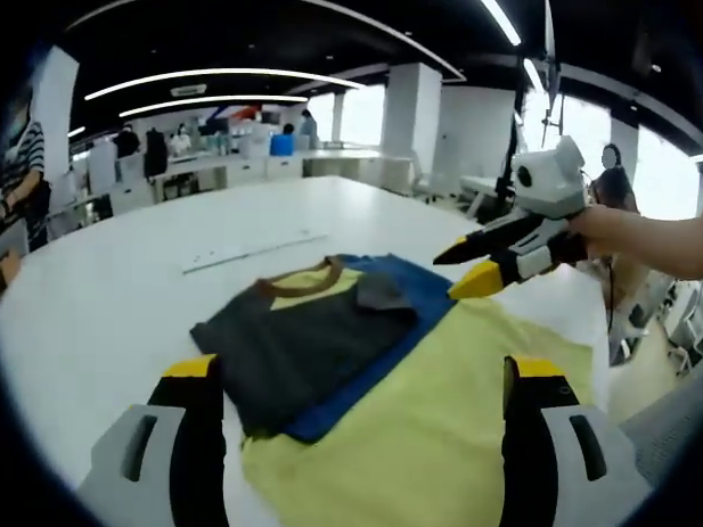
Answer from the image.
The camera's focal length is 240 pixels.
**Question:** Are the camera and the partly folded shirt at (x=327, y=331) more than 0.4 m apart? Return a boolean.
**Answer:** False

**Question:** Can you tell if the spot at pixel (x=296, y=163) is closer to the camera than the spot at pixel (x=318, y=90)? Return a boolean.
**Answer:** True

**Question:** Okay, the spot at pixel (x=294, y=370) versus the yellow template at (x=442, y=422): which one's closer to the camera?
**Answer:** yellow template at (x=442, y=422)

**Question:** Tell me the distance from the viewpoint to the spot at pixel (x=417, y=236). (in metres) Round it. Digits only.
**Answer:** 0.52

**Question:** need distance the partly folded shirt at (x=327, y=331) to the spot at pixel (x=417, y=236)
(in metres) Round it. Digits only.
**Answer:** 0.35

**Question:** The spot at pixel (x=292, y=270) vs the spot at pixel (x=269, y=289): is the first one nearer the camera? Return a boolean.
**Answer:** False

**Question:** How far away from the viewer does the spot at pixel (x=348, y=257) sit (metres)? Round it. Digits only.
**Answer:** 0.40

